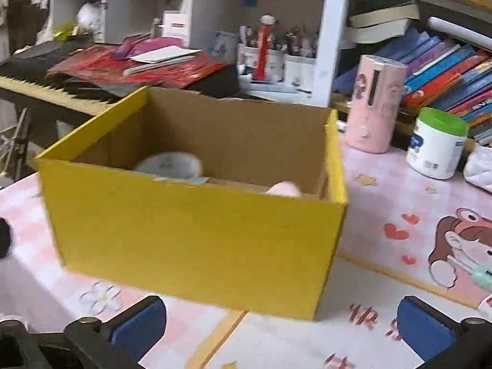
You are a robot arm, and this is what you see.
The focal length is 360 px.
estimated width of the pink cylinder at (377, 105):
8.4 cm
